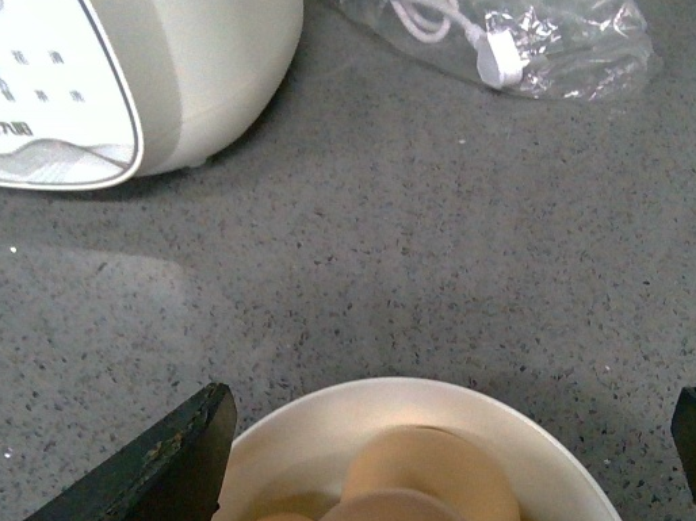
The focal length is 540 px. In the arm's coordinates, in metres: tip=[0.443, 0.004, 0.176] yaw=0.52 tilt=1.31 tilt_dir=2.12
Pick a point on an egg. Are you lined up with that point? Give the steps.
Egg: at (432, 462)
Where the gripper would land if lowered vertically: (448, 503)
Error right in the image ≈ -0.003 m
Error up in the image ≈ 0.011 m
Image right, in the arm's axes = (cos(yaw), sin(yaw)) = (cos(0.52), sin(0.52)) = (0.868, 0.497)
Image up, in the arm's axes = (-sin(yaw), cos(yaw)) = (-0.497, 0.868)
Move = error right * image right + error up * image up = -0.003 * (0.868, 0.497) + 0.011 * (-0.497, 0.868) = (-0.008, 0.008) m
New position = tip + move = (0.443, 0.004) + (-0.008, 0.008) = (0.435, 0.012) m
Distance to move = sqrt((-0.008)^2 + 0.008^2) = 0.011 m
Lined up (within 0.02 m)? 0.011 < 0.02, so yes
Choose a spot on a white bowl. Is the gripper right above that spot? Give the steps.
White bowl: at (290, 459)
Where the gripper would land if lowered vertically: (448, 503)
Error right in the image ≈ -0.044 m
Error up in the image ≈ 0.016 m
Image right, in the arm's axes = (cos(yaw), sin(yaw)) = (cos(0.52), sin(0.52)) = (0.868, 0.497)
Image up, in the arm's axes = (-sin(yaw), cos(yaw)) = (-0.497, 0.868)
Move = error right * image right + error up * image up = -0.044 * (0.868, 0.497) + 0.016 * (-0.497, 0.868) = (-0.046, -0.008) m
New position = tip + move = (0.443, 0.004) + (-0.046, -0.008) = (0.397, -0.004) m
Distance to move = sqrt((-0.046)^2 + (-0.008)^2) = 0.047 m
Lined up (within 0.02 m)? 0.047 >= 0.02, so no
